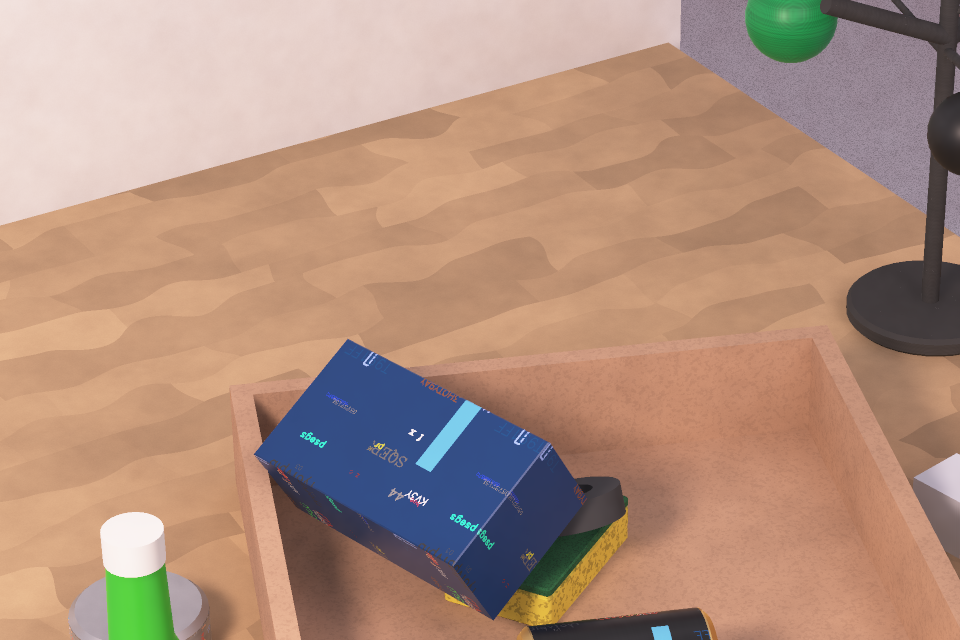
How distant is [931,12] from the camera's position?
422.1 cm

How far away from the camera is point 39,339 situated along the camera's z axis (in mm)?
2192

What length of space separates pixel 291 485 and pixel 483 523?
0.157 metres

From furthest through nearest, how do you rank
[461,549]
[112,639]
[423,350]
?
[423,350] → [461,549] → [112,639]

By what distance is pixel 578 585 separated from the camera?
6.232ft

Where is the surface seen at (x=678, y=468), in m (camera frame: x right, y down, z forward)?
(0.131, 0.098, 2.029)

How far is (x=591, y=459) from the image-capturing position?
2.040 metres

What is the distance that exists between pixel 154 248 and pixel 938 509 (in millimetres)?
670

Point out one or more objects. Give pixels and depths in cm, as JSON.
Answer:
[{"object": "box", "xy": [422, 477], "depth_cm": 183.1}]

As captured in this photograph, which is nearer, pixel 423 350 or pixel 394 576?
pixel 394 576

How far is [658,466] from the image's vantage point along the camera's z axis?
2.032 metres

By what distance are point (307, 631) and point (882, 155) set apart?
2110 millimetres

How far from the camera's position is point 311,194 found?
237.3 cm

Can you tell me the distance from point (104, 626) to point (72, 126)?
604 mm

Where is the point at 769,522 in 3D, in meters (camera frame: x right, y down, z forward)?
(0.186, 0.130, 1.974)

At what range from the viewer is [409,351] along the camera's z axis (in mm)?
2169

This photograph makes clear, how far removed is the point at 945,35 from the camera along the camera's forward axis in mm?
2079

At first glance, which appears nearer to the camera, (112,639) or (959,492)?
(112,639)
